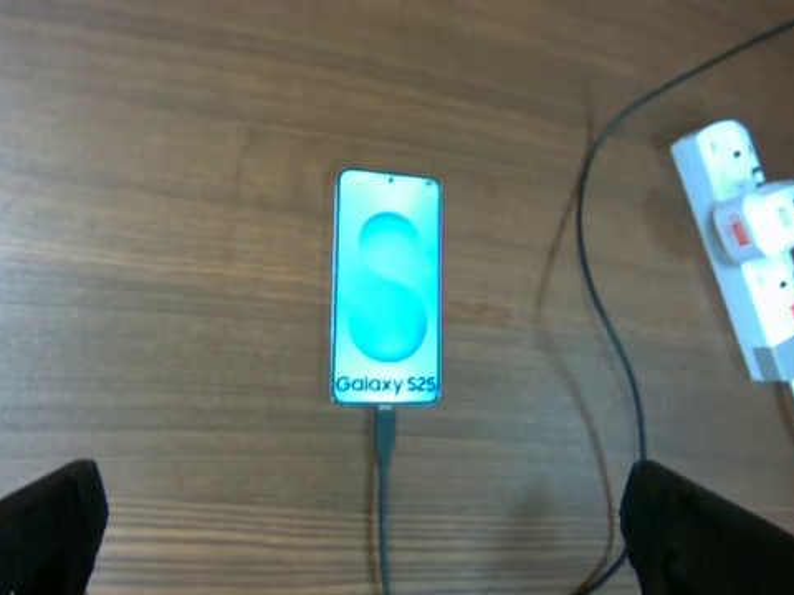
Q1. Not the length, the width: how wide is the phone, in mm? No need to be exact.
A1. 69 mm.

Q2. What is the distance between the camera and the phone, in mm? No need to be exact.
A2. 341 mm.

Q3. The length of the phone is what, in mm? No need to be exact.
A3. 144 mm.

